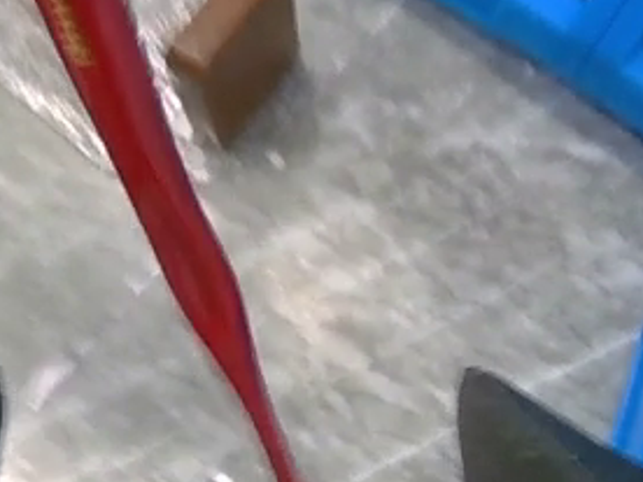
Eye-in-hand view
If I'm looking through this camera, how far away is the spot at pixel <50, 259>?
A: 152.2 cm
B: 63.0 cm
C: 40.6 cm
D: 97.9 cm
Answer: C
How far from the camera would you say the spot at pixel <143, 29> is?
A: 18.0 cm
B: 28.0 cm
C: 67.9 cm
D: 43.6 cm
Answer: D
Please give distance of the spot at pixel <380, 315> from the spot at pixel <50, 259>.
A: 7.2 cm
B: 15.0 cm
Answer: B
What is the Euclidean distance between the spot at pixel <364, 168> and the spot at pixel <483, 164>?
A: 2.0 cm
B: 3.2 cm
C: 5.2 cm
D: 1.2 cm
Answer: C
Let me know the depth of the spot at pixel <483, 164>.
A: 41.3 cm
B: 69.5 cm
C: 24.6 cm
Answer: A
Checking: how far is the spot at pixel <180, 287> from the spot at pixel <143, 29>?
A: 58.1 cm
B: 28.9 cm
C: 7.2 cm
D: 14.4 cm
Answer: B
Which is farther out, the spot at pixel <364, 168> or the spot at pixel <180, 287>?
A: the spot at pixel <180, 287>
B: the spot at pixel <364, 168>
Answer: B
